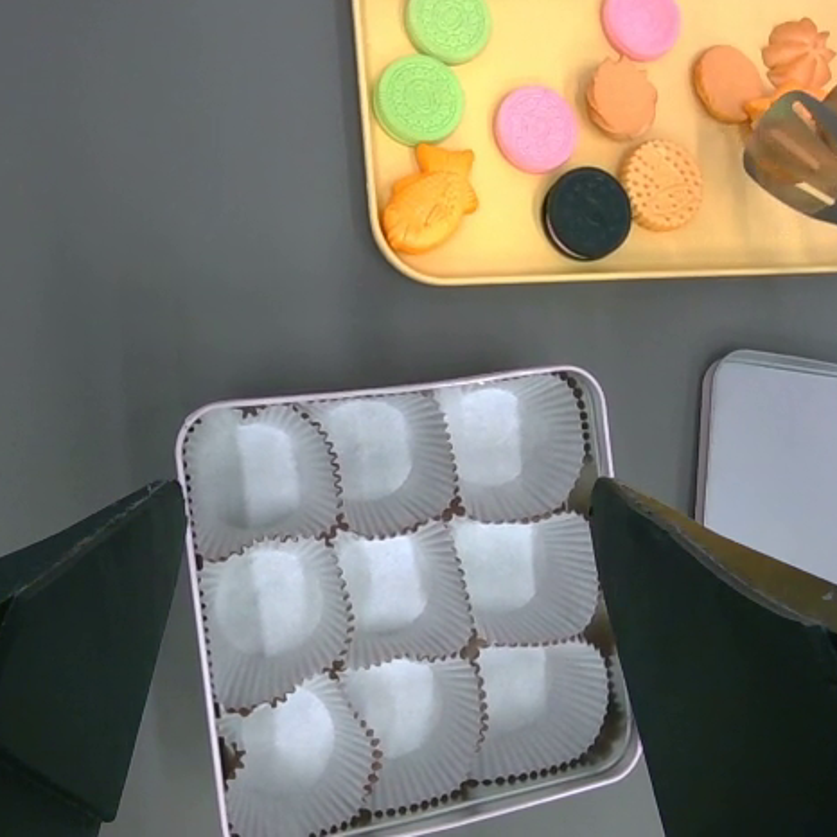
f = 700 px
Say whether the arm needs to shift left or right to align with the yellow tray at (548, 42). right
Tell me the sideways distance I'd have to cover to line up with the orange cookie at (661, 176). 14.3 cm right
How far should I advance the hand so its fingertips are level with the yellow tray? 30.0 cm
How far should the end effector advance along its axis to be level with the orange cookie at (661, 176)? 24.6 cm
